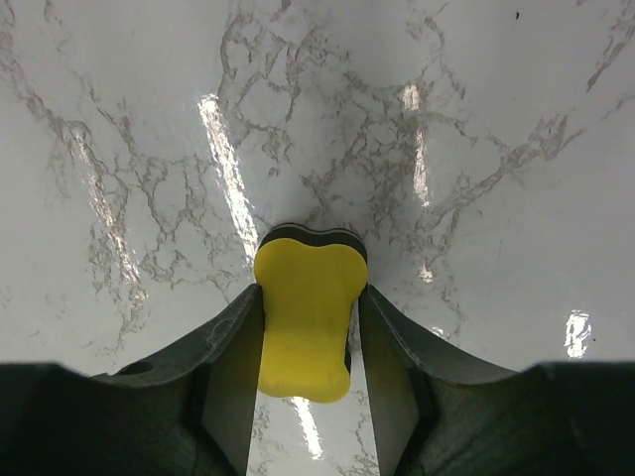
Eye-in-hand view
I want the one farther from the camera, the point at (483, 254) or the point at (419, 417).
the point at (483, 254)
Work out which of the point at (217, 347) and the soft yellow eraser located at (307, 332) is closer to the camera.
the point at (217, 347)
Need the farther of the point at (442, 416) and the point at (65, 50) from the camera.
the point at (65, 50)
What's the distance from my viewpoint to the point at (441, 22)?
about 4.5 in
The point at (484, 210) is how far from the camera?
about 5.4 in
